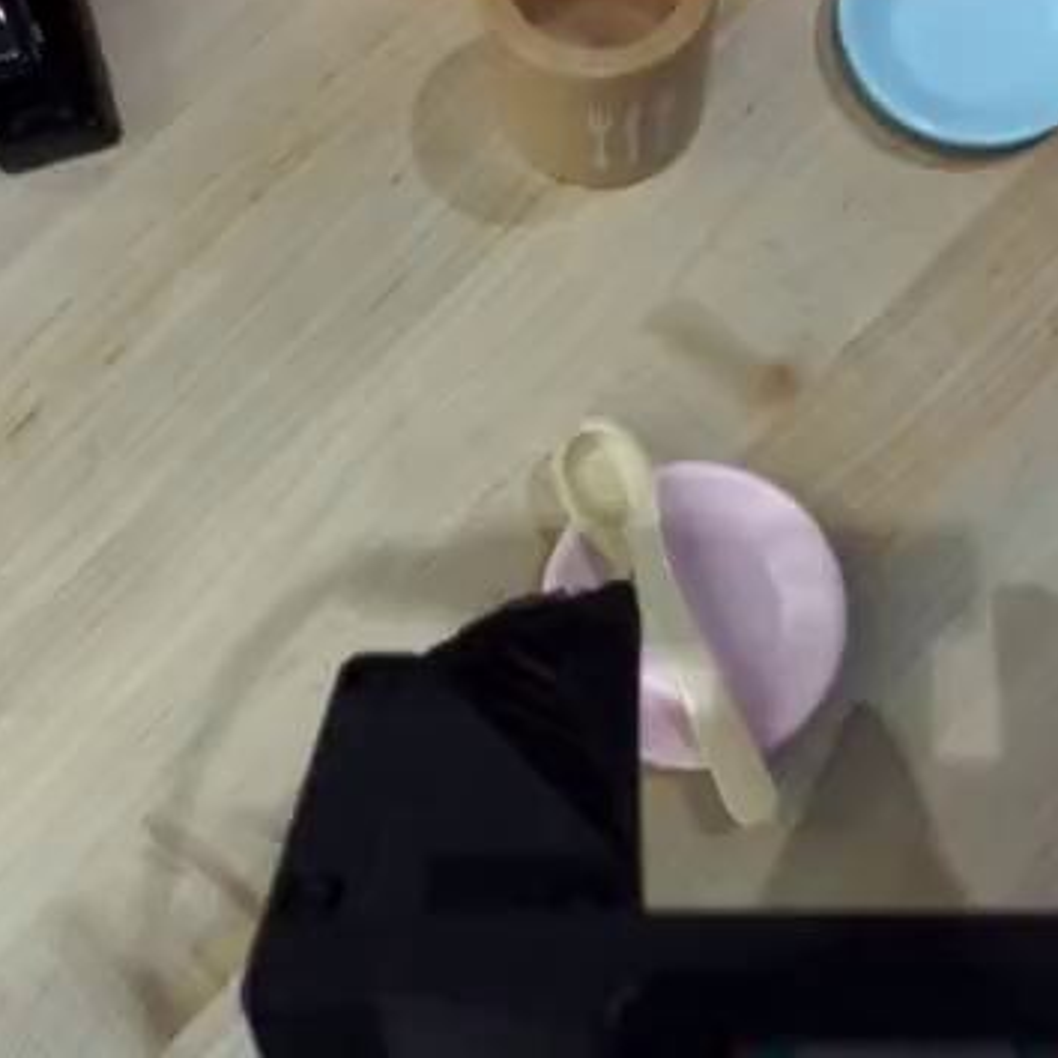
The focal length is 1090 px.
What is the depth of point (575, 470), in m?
0.284
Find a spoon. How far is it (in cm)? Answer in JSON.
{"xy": [602, 464], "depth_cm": 28.3}
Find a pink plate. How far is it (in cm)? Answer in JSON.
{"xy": [754, 563], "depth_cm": 29.0}
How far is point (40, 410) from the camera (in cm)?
29.5
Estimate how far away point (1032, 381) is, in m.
0.306
